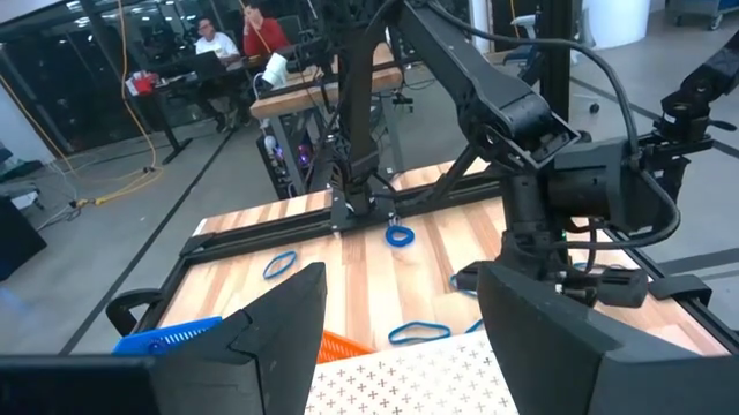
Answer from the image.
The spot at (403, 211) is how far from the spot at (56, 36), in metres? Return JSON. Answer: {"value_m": 5.528}
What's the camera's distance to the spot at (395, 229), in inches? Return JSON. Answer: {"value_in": 27.0}
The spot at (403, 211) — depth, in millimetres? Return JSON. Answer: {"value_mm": 714}
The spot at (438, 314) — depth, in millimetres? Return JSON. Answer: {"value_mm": 504}
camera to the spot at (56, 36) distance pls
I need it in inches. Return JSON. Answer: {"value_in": 168.5}
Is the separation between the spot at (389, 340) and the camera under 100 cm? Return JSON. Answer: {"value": true}
